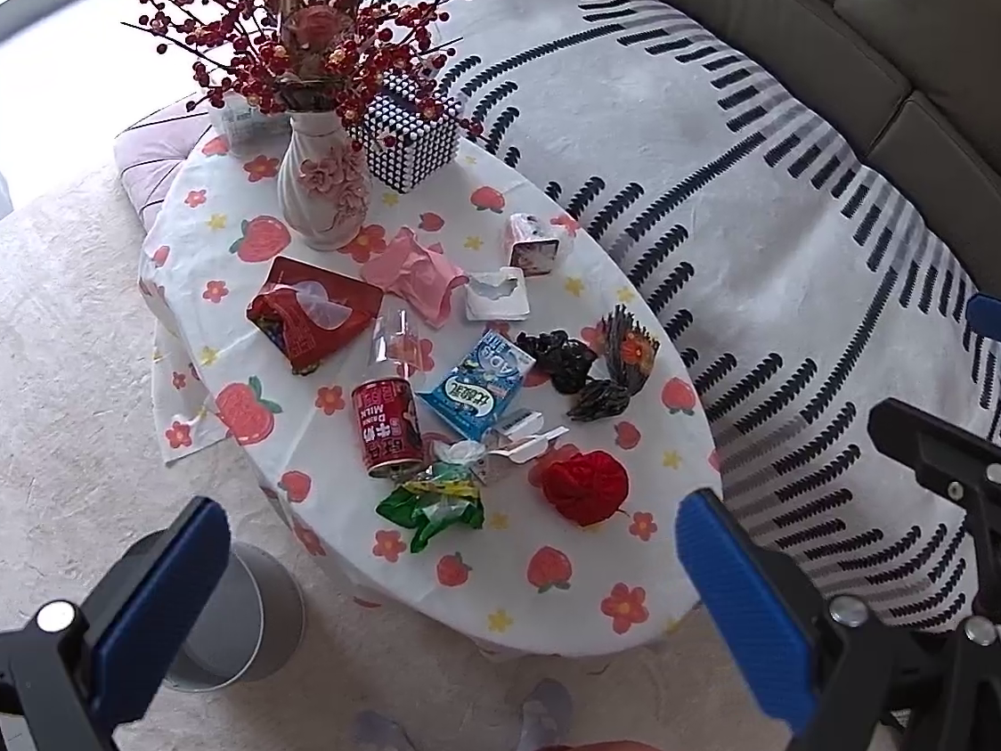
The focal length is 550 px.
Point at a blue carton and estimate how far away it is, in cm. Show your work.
Location: (473, 383)
Edges: (447, 422), (520, 349)
Apparent size = √((520 - 447)² + (422 - 349)²) = 103 px
True size ≈ 11.8 cm
Distance = focal length · true size / apparent size = 550 · 11.8 / 103 = 63.0 cm
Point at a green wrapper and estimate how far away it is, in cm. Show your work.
Location: (429, 505)
Edges: (419, 473), (443, 532)
Apparent size = √((443 - 419)² + (532 - 473)²) = 64 px
True size ≈ 6.2 cm
Distance = focal length · true size / apparent size = 550 · 6.2 / 64 = 53.3 cm
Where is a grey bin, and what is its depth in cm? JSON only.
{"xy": [237, 624], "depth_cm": 77.0}
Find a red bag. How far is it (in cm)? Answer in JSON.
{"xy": [311, 309], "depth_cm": 58.7}
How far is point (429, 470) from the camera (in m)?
0.549
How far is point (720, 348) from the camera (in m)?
0.740
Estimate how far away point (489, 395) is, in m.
0.585
